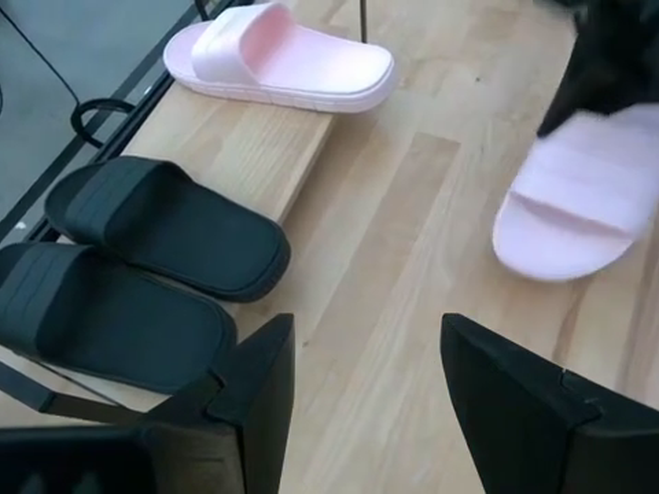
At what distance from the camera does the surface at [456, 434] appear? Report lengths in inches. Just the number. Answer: 13.4
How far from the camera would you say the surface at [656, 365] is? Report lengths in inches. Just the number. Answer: 13.6
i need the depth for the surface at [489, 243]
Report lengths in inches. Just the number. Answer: 16.3
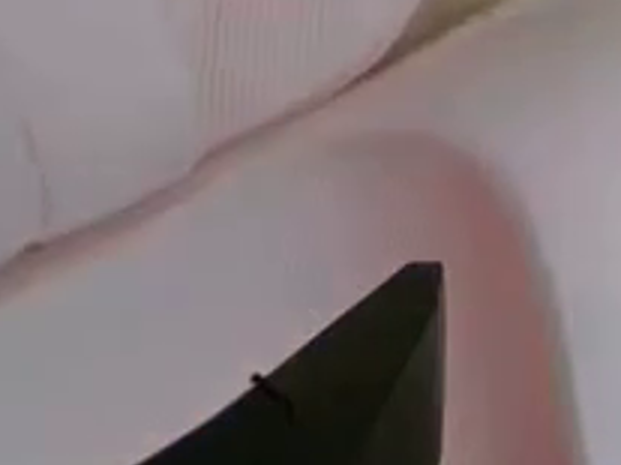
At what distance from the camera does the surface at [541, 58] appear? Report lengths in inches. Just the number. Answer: 5.7
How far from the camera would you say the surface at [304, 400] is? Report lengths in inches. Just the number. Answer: 2.8
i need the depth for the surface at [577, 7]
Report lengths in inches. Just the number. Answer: 6.2
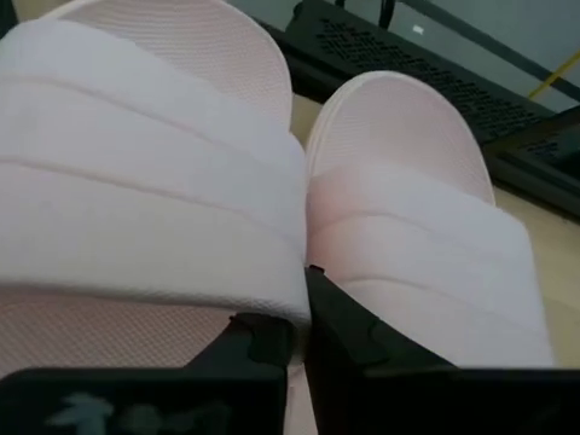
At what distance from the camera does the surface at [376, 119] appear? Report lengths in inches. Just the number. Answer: 6.6
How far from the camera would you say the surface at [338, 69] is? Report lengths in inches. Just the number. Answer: 8.7
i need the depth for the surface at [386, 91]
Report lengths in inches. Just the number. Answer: 6.6
